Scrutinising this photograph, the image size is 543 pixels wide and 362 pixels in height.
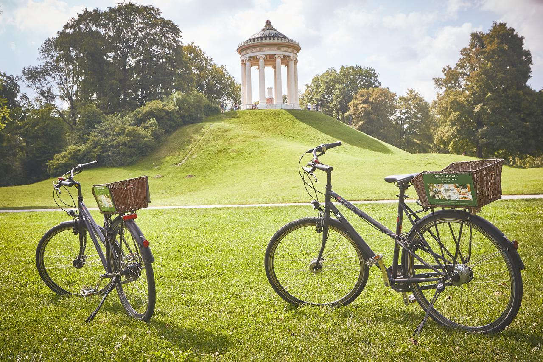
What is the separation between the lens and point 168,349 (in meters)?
3.31

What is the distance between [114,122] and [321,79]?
137 feet

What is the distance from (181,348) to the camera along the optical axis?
3.38 metres

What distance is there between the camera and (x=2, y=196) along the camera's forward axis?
24.4 metres

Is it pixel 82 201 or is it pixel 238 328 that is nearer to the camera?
pixel 238 328

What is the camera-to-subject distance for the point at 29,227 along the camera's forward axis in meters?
10.7

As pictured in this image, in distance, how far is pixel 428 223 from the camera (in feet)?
11.9

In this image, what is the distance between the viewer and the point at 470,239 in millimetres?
3402

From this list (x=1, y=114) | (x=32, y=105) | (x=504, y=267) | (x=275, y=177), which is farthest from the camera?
(x=32, y=105)

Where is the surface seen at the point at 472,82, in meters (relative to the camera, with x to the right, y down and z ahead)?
(19.74, -9.63, 37.16)

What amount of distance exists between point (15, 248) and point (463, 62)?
4292 centimetres

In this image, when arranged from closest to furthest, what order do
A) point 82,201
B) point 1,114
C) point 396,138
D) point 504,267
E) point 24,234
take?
point 504,267
point 82,201
point 24,234
point 1,114
point 396,138

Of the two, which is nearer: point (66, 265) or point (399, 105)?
point (66, 265)

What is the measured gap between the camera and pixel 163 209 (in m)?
15.4

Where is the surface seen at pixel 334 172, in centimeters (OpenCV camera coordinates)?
(443, -56, 2639)

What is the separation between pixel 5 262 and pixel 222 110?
1710 inches

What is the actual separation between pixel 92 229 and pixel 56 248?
795 mm

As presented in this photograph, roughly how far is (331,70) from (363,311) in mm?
67863

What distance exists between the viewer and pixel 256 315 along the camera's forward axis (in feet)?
13.2

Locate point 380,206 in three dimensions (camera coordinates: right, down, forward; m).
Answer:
(3.74, 0.89, 12.95)

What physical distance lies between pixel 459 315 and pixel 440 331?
0.34m

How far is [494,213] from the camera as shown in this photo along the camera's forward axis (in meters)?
9.94
